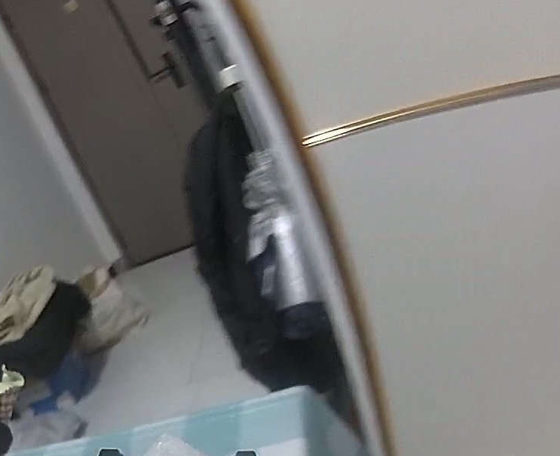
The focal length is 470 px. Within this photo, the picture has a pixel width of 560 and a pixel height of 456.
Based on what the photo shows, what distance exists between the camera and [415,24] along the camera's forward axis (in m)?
0.354

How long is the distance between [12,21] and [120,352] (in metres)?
2.079

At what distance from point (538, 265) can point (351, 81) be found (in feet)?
0.812

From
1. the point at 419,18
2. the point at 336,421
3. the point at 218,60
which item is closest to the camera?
the point at 419,18

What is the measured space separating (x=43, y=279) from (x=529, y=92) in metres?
1.584

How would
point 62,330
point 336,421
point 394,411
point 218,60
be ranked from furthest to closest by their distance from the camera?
point 62,330 > point 218,60 > point 336,421 > point 394,411

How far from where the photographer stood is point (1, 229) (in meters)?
1.822

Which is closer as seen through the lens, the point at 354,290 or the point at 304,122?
the point at 304,122

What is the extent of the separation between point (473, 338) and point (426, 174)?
175mm

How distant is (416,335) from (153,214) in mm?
2432

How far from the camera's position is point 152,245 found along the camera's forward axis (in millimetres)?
2767

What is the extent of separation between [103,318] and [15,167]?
3.263 feet

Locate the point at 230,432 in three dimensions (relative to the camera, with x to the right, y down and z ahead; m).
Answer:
(-0.049, 0.215, 0.464)

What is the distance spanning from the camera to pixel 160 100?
249.5 centimetres

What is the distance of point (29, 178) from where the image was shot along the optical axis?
7.163 ft

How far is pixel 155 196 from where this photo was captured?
2.674 metres

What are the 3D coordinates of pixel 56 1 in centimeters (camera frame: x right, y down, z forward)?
(-116.7, -139.0, 228.7)

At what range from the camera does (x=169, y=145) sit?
2581mm

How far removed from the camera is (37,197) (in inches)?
87.00

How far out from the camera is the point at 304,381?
2.088ft

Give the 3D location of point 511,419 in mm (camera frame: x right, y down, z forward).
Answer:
(287, 203, 481)

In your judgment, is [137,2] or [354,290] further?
[137,2]

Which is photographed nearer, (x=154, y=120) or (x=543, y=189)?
(x=543, y=189)
